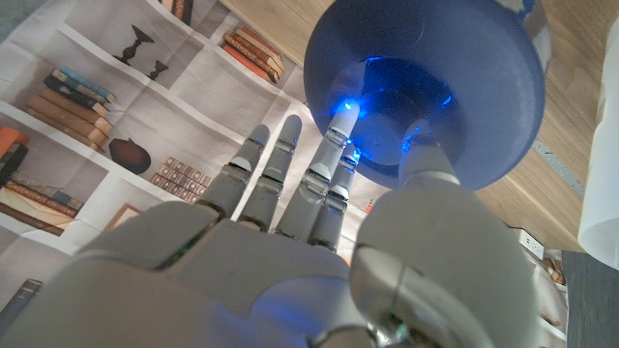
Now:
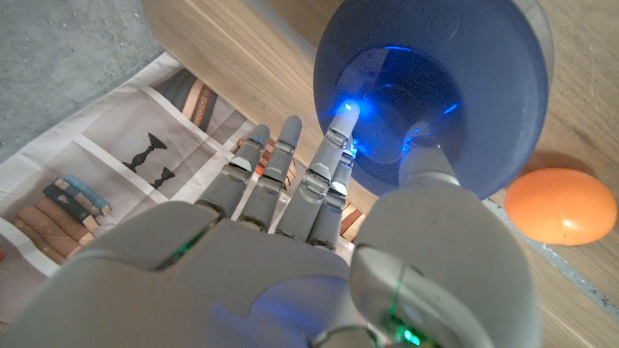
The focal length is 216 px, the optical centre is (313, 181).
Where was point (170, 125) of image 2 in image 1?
[152, 16]
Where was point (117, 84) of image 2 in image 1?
out of view
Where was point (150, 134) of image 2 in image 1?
[134, 27]
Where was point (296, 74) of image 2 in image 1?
out of view
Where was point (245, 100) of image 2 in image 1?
out of view
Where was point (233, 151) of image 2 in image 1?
[221, 44]
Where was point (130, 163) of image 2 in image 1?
[121, 56]
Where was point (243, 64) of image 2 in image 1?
out of view
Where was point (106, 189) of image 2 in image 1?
[105, 80]
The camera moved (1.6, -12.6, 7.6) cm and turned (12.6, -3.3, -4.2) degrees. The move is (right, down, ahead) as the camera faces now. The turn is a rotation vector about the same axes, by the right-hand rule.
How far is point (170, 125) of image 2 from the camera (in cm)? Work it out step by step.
In image 1: (152, 16)
Lens distortion: small, but non-square pixels can throw off triangulation
Depth by eye ≈ 47.4 cm
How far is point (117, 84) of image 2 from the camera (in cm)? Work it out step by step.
In image 1: out of view, so can't triangulate
Depth by eye ≈ 46.0 cm
